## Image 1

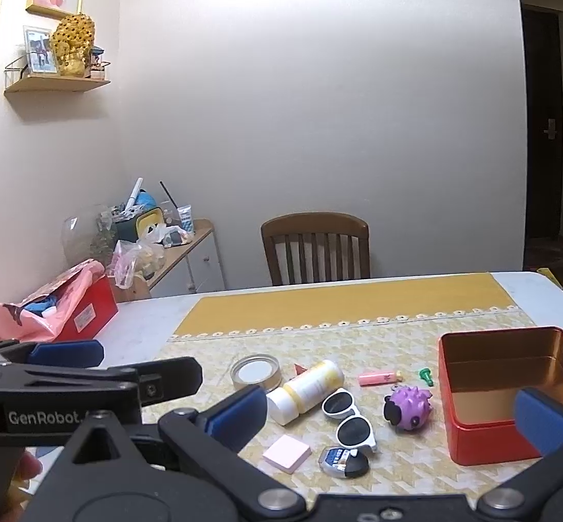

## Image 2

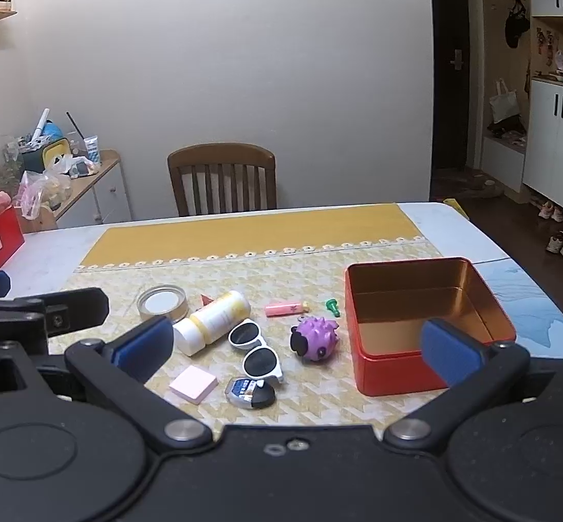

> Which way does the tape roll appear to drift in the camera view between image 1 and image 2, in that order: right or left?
Left.
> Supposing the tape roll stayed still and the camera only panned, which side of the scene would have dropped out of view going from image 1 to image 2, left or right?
Left.
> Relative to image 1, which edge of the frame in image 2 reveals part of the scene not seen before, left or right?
Right.
